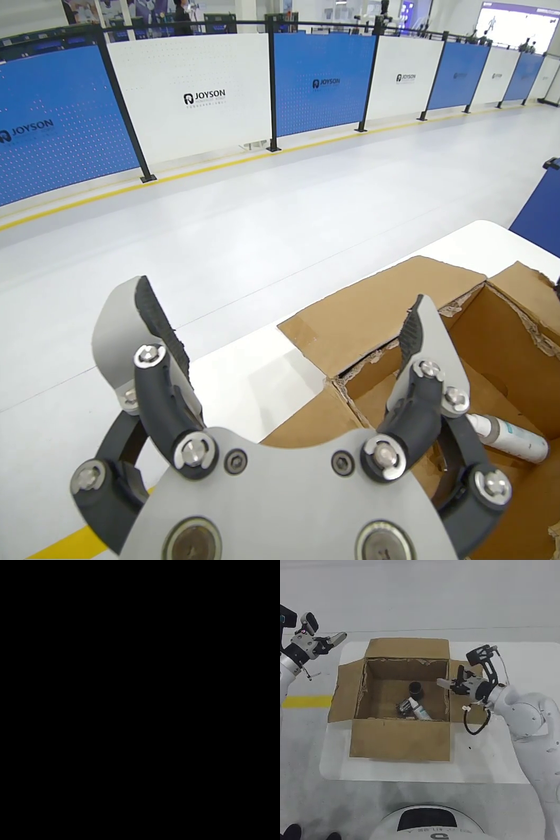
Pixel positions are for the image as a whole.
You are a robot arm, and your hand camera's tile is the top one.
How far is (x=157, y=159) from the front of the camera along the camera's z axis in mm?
2362

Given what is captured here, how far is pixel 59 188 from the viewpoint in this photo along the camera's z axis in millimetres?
2107

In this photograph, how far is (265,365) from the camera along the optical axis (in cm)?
44.0

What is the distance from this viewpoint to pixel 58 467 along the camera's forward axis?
2.847 ft

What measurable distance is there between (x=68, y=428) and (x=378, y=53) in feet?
14.458

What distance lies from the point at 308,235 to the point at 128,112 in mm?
1813

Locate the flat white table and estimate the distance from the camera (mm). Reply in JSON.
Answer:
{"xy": [253, 365], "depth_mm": 440}

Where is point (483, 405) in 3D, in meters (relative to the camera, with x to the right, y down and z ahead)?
(0.333, 0.206, 0.387)

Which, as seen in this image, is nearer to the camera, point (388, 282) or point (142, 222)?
point (388, 282)

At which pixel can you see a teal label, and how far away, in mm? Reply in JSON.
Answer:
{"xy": [507, 438], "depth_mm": 302}

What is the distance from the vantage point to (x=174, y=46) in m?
1.952

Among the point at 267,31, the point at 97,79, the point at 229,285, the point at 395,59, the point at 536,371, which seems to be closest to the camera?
the point at 536,371

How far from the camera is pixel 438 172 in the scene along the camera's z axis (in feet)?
8.426

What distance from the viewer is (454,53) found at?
3.436 metres

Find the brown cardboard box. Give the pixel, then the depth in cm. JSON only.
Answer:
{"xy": [519, 365], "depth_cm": 34.5}

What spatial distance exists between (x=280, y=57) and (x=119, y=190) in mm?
2014

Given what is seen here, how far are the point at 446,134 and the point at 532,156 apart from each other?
3.724 feet

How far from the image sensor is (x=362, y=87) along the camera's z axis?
311.3 cm

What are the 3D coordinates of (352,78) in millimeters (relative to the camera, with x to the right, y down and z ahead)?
(871, -2427, 2978)

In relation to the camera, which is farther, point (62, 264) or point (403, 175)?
point (403, 175)
